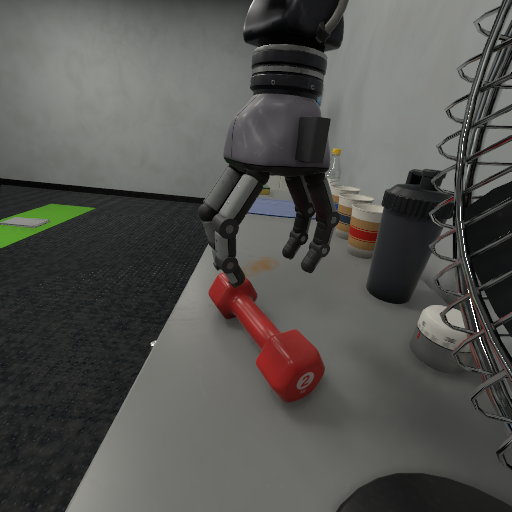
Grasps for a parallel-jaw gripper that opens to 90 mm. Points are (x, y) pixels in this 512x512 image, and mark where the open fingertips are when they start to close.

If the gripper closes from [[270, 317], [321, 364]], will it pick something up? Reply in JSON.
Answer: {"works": false, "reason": "slips"}

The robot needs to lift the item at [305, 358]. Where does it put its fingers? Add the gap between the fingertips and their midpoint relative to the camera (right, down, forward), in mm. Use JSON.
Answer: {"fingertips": [[245, 368], [331, 369]], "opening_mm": 87, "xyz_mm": [34, 112, 268]}

